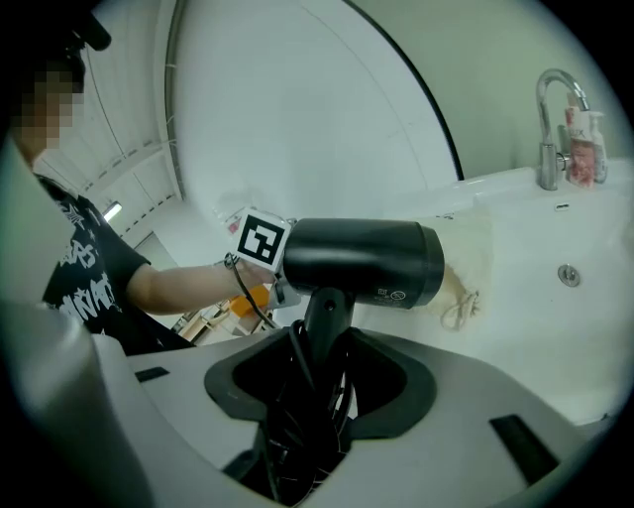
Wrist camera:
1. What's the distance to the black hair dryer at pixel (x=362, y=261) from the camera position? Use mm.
Estimated at 103 millimetres.
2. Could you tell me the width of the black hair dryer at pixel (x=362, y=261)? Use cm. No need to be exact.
Approximately 6 centimetres.
